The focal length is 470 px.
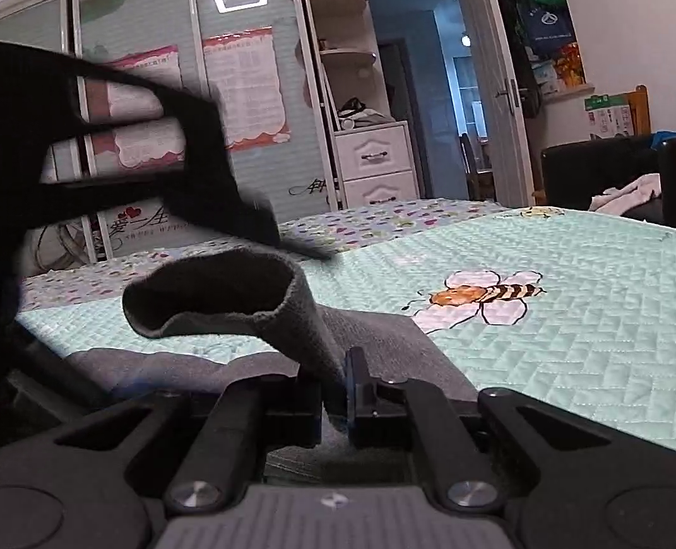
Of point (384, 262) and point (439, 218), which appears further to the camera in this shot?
point (439, 218)

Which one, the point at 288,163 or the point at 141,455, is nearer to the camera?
the point at 141,455

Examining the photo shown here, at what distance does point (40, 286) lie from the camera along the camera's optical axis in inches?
44.07

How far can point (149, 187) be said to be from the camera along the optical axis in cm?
11.0

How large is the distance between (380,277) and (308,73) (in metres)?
2.029

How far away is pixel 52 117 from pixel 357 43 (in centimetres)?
278.1

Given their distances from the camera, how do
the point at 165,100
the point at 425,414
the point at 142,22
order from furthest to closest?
the point at 142,22
the point at 165,100
the point at 425,414

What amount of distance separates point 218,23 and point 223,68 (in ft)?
0.867

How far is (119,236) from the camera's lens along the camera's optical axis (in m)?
2.328

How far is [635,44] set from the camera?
158.3 cm

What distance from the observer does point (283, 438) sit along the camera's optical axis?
93 millimetres

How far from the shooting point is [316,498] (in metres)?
0.058

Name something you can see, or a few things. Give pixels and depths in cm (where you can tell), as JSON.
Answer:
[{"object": "bedspread", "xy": [620, 312], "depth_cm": 29.1}, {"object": "black chair", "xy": [607, 173], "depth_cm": 148.0}, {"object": "cuff", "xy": [222, 293]}]

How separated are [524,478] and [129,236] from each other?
2.549 metres

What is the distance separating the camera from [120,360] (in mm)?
374

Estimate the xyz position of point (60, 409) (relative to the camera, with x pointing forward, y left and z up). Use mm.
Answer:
(125, 86, -43)

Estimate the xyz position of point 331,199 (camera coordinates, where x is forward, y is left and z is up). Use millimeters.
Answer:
(2431, 36, 388)

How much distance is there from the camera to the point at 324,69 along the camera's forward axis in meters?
2.396
